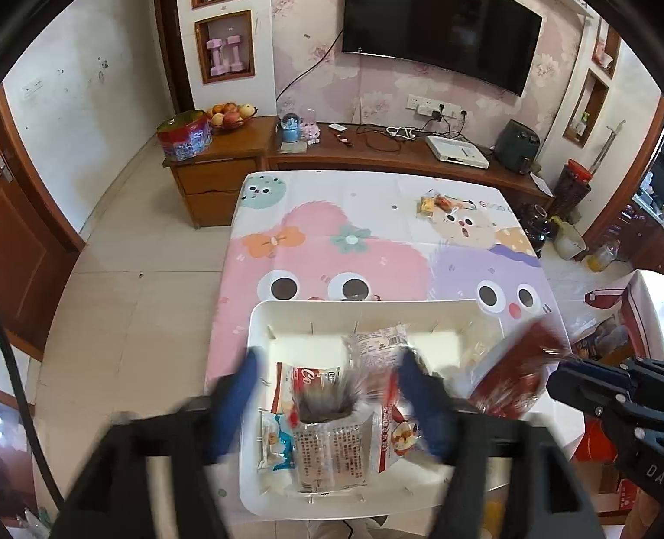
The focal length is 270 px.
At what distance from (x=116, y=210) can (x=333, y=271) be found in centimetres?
199.8

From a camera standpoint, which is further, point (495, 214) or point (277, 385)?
point (495, 214)

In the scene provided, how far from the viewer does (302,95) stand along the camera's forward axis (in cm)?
125.3

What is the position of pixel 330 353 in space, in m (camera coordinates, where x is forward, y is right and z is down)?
(0.352, -0.002, 0.115)

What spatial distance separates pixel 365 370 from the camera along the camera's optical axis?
11.94 inches

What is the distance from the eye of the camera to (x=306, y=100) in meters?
1.28

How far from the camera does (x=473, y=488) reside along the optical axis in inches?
1.55

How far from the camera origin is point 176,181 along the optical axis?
1.08m

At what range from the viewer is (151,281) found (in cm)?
116.4

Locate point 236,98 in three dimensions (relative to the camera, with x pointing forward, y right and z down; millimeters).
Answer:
(1131, -493, -916)

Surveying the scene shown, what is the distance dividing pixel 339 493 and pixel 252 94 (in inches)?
60.92

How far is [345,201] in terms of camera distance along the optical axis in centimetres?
53.7

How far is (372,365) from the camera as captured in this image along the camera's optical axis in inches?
12.06

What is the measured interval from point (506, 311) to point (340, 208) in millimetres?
376

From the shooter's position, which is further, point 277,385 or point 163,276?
point 163,276

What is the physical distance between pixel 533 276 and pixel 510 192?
1.13 metres
